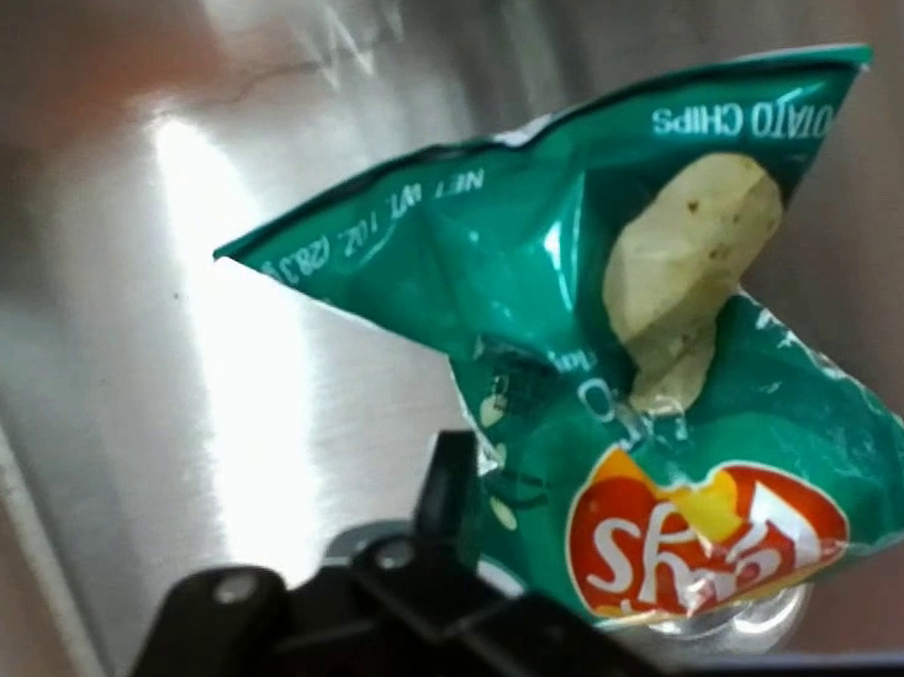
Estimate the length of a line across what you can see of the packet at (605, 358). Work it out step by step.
Actual size: about 9.8 cm
Opposite edges: (533, 123), (684, 616)
Size in pixels = sqrt((684 - 533)^2 + (616 - 123)^2) = 516 px
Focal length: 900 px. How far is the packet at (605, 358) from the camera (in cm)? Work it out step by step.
Distance = focal length * actual size / size in pixels = 900 * 9.8 / 516 = 17.1 cm
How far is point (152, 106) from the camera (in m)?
0.212
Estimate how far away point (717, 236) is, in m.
0.152
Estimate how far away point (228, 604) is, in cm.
10.4
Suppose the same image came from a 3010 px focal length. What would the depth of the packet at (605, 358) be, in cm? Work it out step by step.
Distance = focal length * actual size / size in pixels = 3010 * 9.8 / 516 = 57.2 cm
